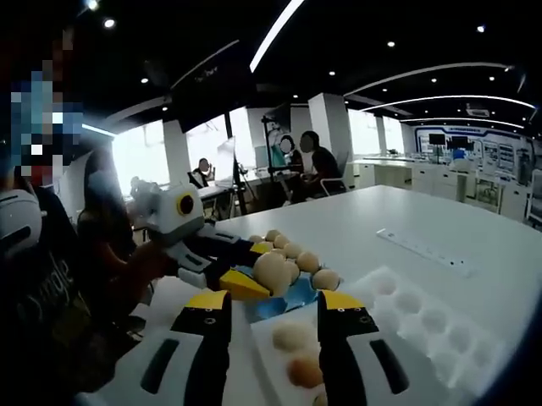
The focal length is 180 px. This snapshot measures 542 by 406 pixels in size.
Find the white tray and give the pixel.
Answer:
(415, 326)

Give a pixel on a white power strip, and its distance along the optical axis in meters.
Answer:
(424,249), 0.310 meters

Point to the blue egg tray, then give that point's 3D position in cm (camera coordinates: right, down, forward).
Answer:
(299, 299), at (3.7, 13.1, 23.8)

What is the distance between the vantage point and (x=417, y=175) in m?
2.001

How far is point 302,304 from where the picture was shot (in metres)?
0.225

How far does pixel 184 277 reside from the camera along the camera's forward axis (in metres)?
0.164

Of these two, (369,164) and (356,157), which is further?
(356,157)

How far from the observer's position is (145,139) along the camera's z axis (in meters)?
3.579

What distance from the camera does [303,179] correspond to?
2.394 metres

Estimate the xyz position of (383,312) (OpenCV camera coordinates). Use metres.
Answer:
(0.142, 0.133, 0.172)

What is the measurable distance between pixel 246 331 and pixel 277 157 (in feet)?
6.250

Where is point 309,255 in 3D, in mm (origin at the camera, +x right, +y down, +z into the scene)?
(63, 82, 307)

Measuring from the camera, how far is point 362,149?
505.2cm

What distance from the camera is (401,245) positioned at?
35.7 cm

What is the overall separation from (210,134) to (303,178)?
317.0 cm

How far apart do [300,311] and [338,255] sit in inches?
8.39

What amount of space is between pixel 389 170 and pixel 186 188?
333.4cm

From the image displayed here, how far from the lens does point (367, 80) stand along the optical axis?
2994 millimetres

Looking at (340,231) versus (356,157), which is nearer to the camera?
(340,231)
